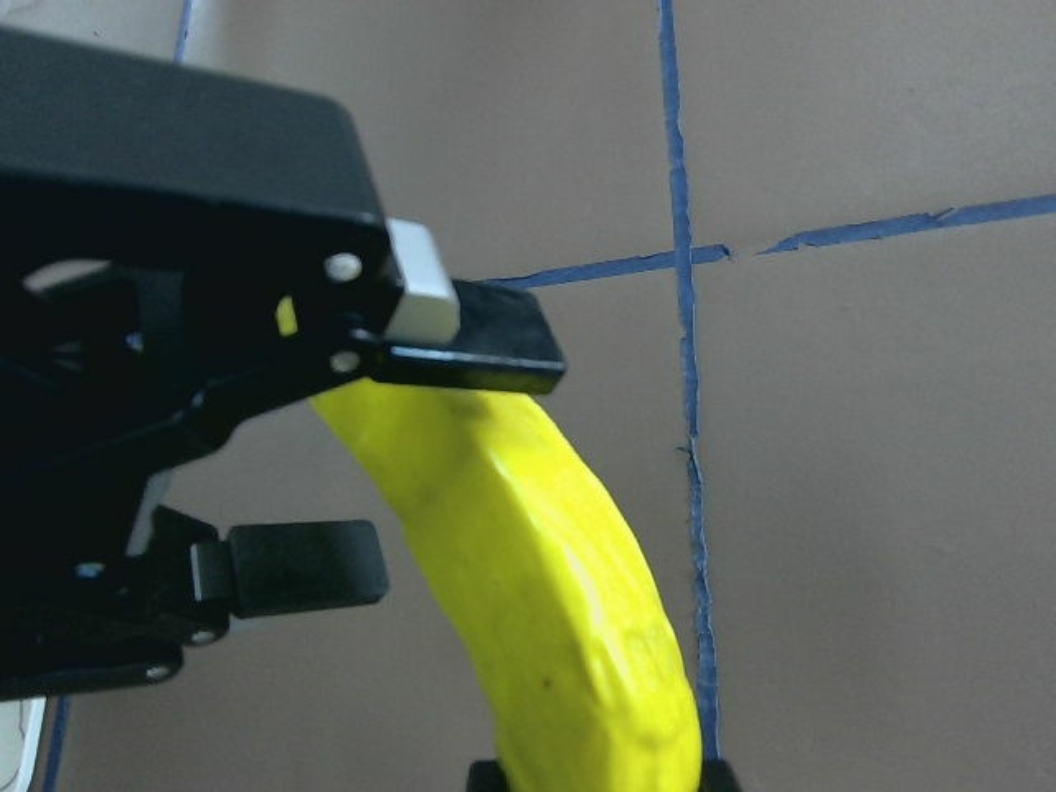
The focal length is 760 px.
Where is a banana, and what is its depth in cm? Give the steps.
Pixel: (528, 563)
Endpoints: (450, 623), (630, 530)
Size in pixels = sqrt((630 - 450)^2 + (623 - 530)^2) = 203 px
Real size: about 3.7 cm
Depth = focal length * real size / size in pixels = 760 * 3.7 / 203 = 13.9 cm
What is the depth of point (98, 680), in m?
0.162
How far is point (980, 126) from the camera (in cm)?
39.3
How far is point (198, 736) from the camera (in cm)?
43.9
